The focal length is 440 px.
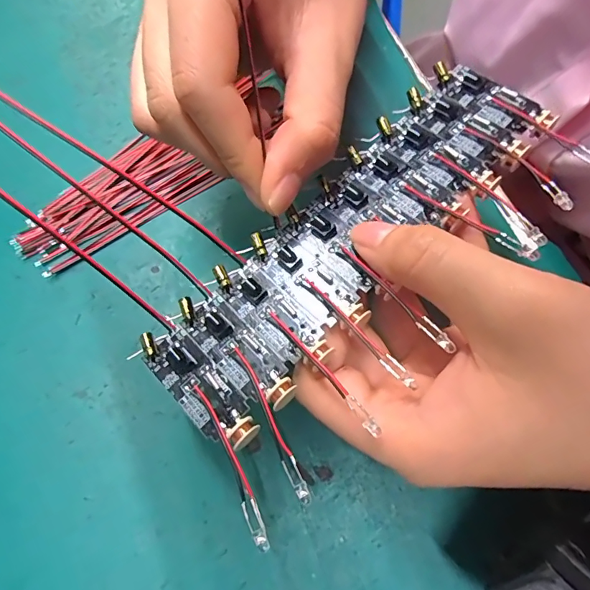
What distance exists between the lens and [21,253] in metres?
0.198

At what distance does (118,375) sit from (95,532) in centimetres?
5.7

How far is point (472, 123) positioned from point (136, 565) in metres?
0.197

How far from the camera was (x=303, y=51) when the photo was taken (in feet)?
0.443

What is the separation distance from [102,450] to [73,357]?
0.041 m

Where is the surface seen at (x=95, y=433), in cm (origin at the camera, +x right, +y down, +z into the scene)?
(-7.8, 5.5, 17.3)

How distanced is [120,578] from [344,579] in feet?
0.259

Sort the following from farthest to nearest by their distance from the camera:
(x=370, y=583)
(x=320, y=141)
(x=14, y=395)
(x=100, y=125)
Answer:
1. (x=100, y=125)
2. (x=14, y=395)
3. (x=370, y=583)
4. (x=320, y=141)

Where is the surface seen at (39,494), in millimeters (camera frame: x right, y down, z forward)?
(-96, 75, 165)

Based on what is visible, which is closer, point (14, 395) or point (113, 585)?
point (113, 585)

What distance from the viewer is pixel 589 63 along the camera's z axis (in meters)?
0.179

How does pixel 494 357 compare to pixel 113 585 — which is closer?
pixel 494 357

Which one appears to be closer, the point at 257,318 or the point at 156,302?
the point at 257,318

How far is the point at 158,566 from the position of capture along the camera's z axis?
15.6 centimetres

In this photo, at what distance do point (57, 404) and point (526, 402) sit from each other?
0.168 metres

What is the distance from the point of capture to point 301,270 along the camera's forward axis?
14.4cm

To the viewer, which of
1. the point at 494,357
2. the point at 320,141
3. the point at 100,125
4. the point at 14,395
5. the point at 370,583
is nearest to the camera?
the point at 494,357

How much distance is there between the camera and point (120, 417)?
17.6 cm

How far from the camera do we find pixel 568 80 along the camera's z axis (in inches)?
7.43

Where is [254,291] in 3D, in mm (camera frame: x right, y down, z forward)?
(-13, -1, 143)

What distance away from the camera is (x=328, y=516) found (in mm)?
163

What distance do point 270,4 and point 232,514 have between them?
171mm

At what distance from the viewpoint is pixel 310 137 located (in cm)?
13.3
